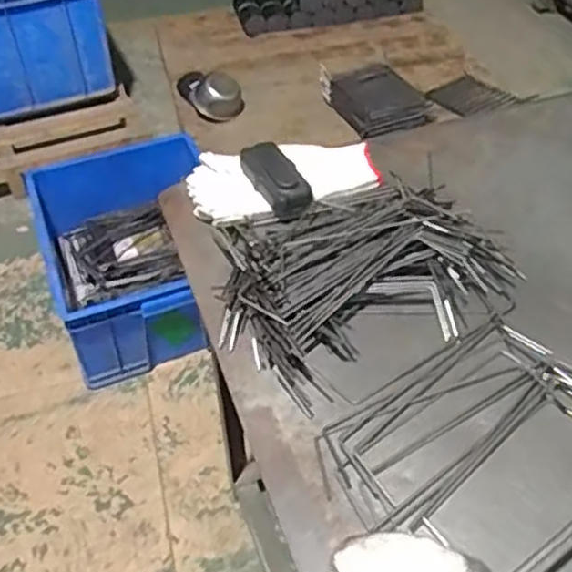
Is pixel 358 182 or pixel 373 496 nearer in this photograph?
pixel 373 496

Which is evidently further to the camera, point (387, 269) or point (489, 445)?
point (387, 269)

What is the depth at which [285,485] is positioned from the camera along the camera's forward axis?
1.871ft

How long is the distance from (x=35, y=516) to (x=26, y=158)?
3.540ft

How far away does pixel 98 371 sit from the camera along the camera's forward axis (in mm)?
1510

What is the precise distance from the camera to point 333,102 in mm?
1994

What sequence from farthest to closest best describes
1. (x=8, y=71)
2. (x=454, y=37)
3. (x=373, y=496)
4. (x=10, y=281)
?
1. (x=454, y=37)
2. (x=8, y=71)
3. (x=10, y=281)
4. (x=373, y=496)

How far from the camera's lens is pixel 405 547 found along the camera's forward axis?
443 mm

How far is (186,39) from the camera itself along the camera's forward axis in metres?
2.399

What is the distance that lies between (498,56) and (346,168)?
1758mm

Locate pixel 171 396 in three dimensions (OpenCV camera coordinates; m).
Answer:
(-0.239, 0.231, 1.505)

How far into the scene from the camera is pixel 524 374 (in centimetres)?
62.1

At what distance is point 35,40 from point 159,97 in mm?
477

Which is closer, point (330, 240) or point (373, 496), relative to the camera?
point (373, 496)

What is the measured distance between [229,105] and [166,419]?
950 millimetres

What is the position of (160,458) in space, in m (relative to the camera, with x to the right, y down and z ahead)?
(-0.241, 0.331, 1.394)

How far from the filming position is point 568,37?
249.3cm

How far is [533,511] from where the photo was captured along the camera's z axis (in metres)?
0.545

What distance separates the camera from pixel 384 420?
0.601 meters

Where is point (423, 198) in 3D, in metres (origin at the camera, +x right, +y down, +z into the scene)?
(0.144, -0.092, 0.728)

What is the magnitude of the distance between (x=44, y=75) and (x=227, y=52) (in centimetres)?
63.9

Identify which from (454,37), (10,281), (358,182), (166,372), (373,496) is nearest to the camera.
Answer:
(373,496)

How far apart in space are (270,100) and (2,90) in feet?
2.491
